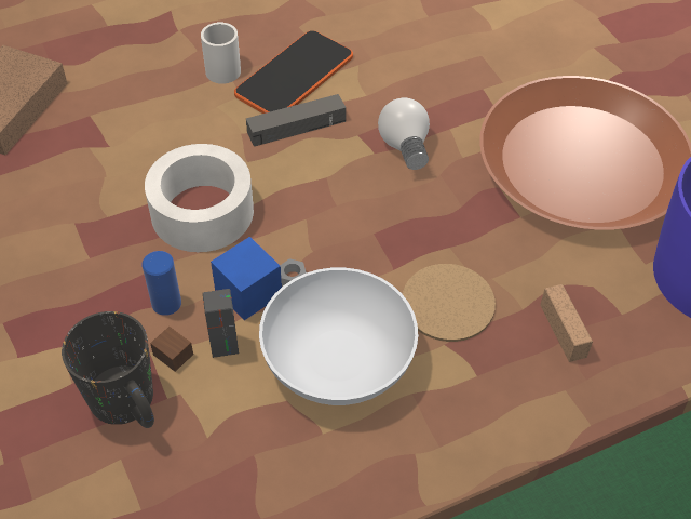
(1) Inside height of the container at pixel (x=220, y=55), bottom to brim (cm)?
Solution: 5.2 cm
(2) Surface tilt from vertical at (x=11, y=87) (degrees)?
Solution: 90°
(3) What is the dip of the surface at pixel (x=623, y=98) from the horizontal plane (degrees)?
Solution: 42°
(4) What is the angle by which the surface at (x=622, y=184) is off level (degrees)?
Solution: 0°
